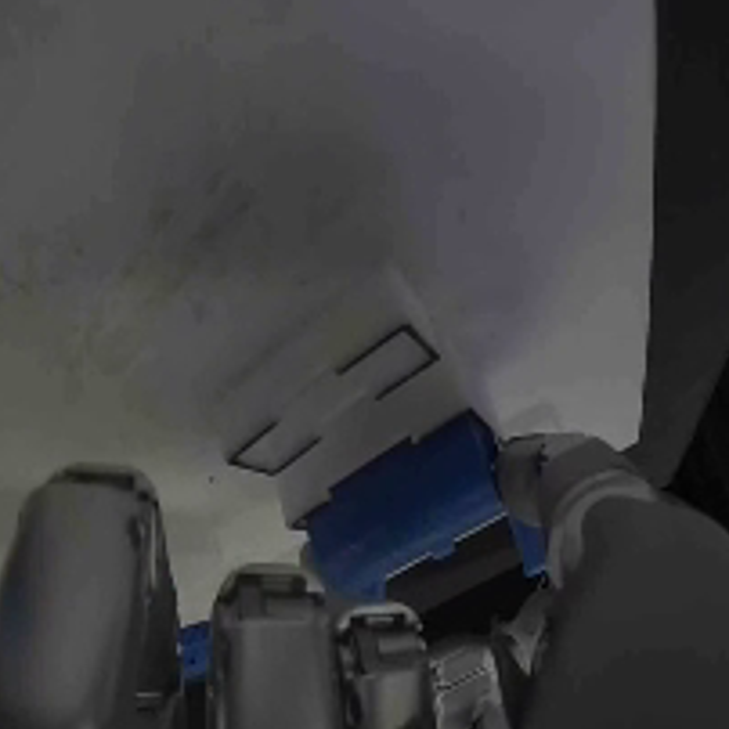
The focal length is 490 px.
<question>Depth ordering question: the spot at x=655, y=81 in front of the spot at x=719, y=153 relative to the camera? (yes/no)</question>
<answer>Yes.</answer>
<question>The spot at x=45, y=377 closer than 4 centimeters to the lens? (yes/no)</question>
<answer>No.</answer>
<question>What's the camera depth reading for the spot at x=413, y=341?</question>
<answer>Around 11.1 centimeters.</answer>
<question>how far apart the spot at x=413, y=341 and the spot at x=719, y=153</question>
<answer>Around 9.7 centimeters.</answer>
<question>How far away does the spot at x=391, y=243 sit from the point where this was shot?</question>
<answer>Around 10.7 centimeters.</answer>
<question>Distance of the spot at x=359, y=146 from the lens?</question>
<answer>Around 8.6 centimeters.</answer>
